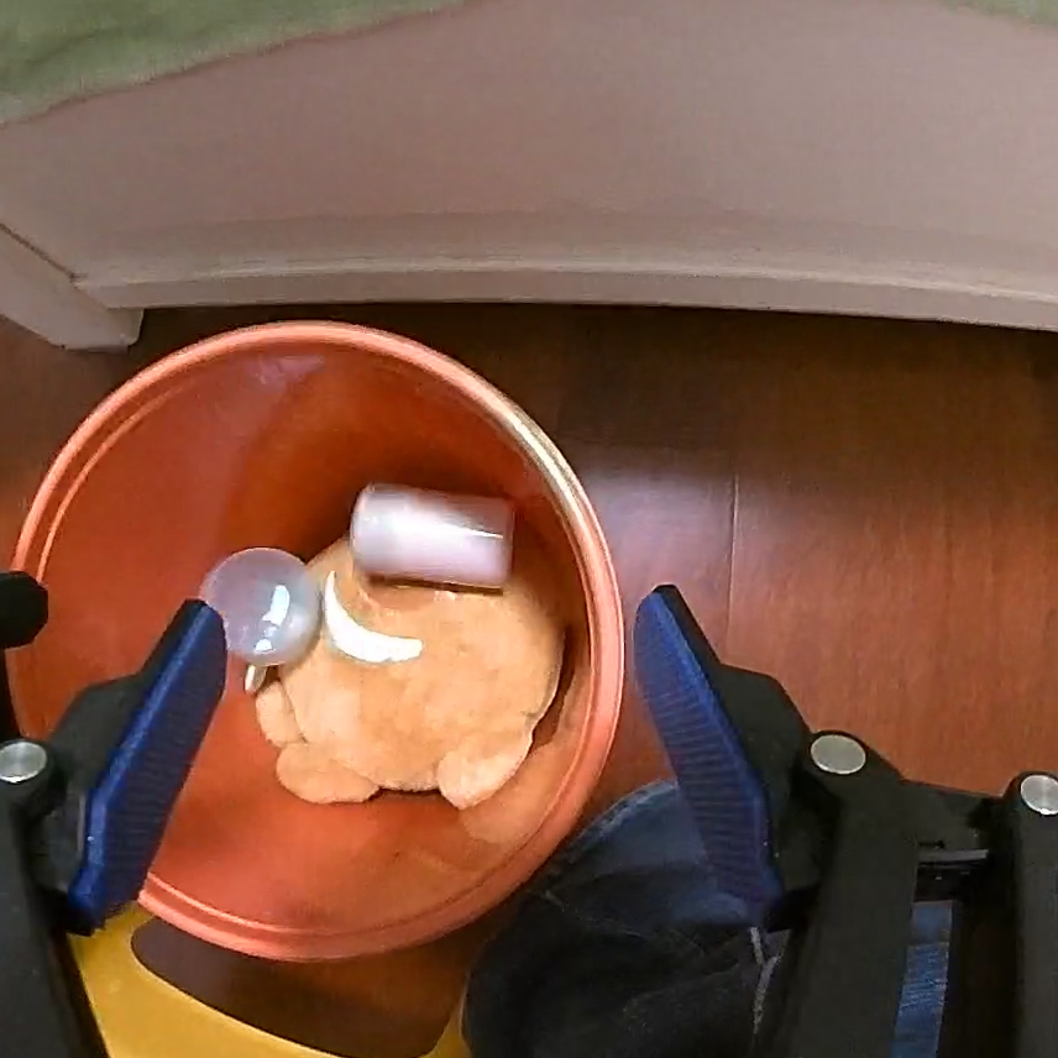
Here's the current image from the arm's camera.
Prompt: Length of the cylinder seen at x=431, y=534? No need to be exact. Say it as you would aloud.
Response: Nine centimetres.

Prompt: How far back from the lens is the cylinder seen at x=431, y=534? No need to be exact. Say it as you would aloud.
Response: Thirty-eight centimetres.

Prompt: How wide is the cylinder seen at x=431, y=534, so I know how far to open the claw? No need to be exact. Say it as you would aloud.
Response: Five centimetres.

